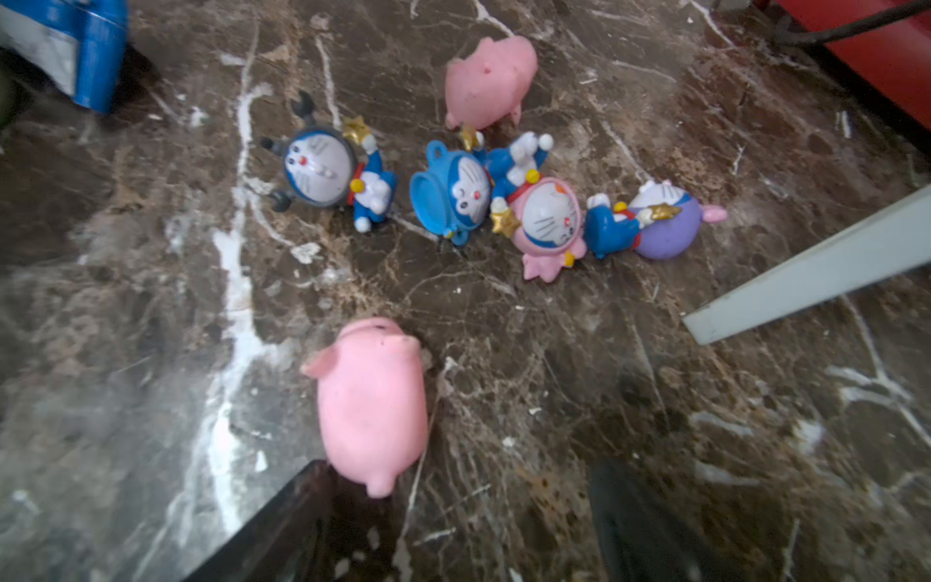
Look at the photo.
How much lateral travel brings the tool tip in line with the pink pig seen at (366, 372), in centimetres? Just the number. Positive means right.
-2.9

How much lateral travel brings the tool tip in line with the tiny blue figurine seen at (325, 172), in centimetres? Just the number. Positive means right.
-5.3

What's the camera depth reading for the tiny blue figurine seen at (325, 172), in centimetres? Just the number.
12.0

Does the robot need to move its hand up or down, as its camera sees things, to point at the tiny blue figurine seen at (325, 172)?
up

Based on the wrist camera, what up or down move of the end effector aligns it with the pink pig seen at (366, 372), in centimetres? Just the number. Positive means down.
-2.6

